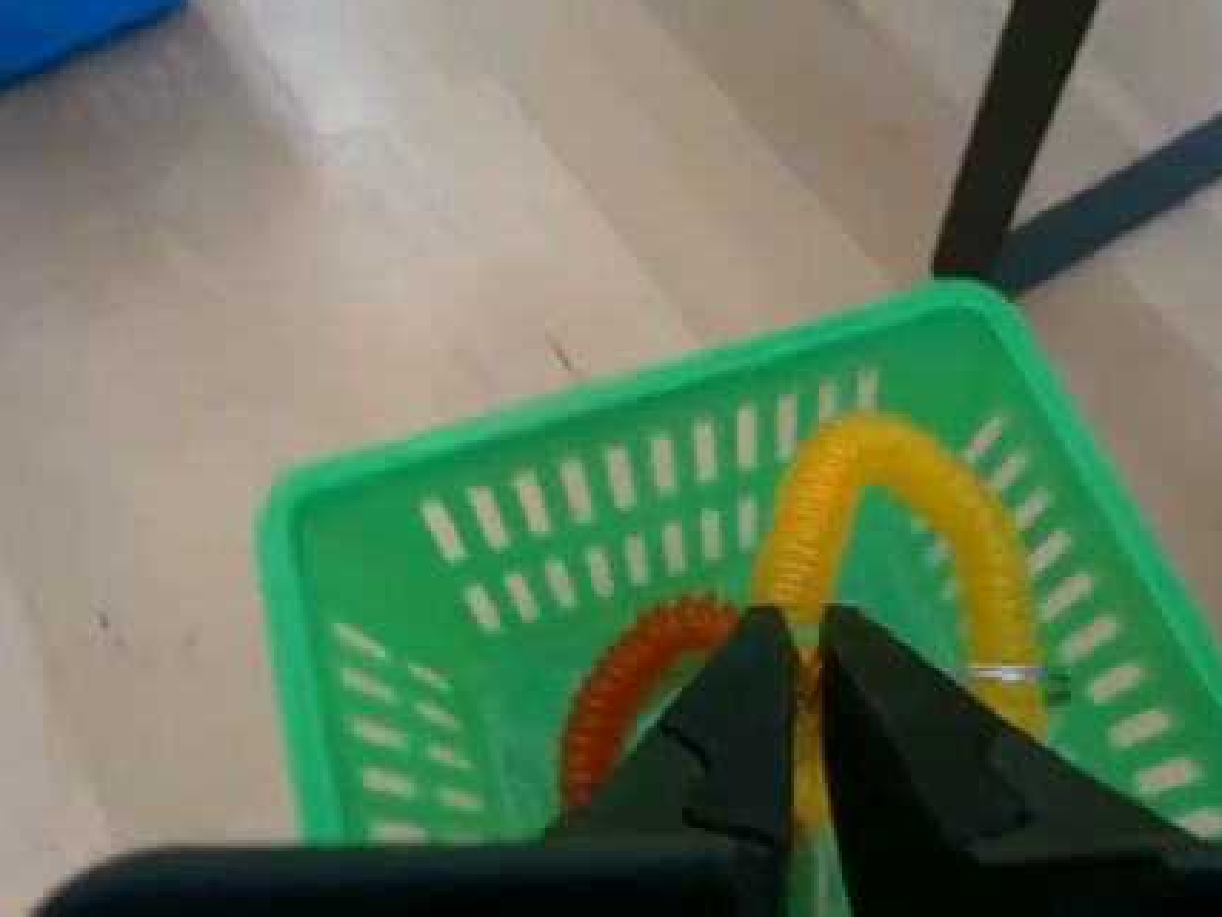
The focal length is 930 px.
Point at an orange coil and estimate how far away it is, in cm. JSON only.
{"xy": [629, 701], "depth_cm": 15.9}
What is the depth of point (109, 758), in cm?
16.4
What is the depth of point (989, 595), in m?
0.12
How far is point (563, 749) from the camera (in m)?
0.16
